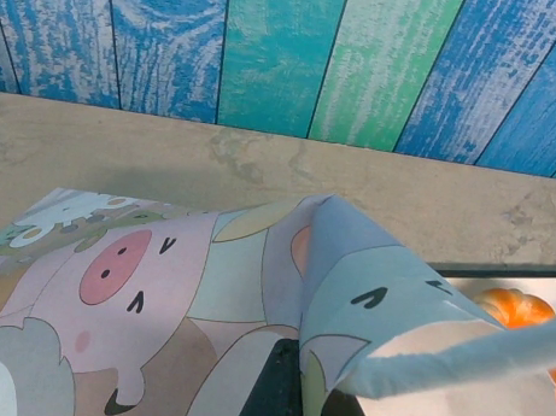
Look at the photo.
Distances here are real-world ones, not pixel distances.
direct distance the spot at <450, 217>–the spot at <226, 183>: 0.212 m
closer to viewer the spot at <347, 95> vs the spot at <58, 341>: the spot at <58, 341>
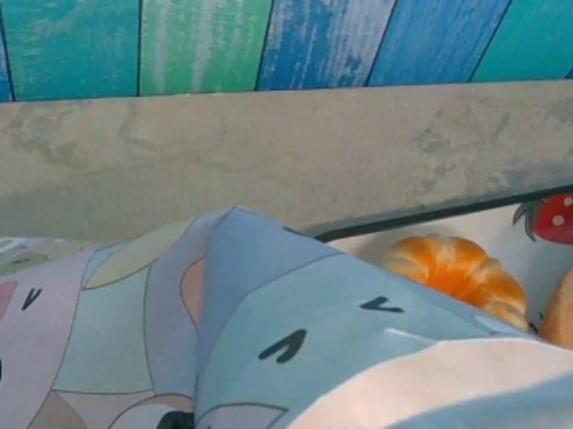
direct distance the spot at <69, 222>–the spot at <109, 147>: 0.070 m
closer to viewer the spot at <241, 50> vs the spot at <114, 311>: the spot at <114, 311>
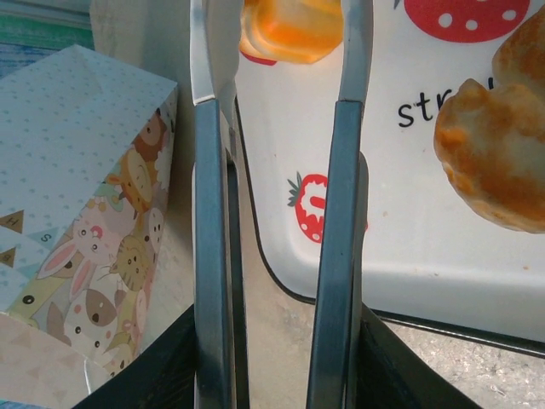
direct distance the spot at <449, 88>–the spot at <236, 63>: 0.101 m
closer to viewer the spot at <424, 160> vs the spot at <518, 103>: the spot at <518, 103>
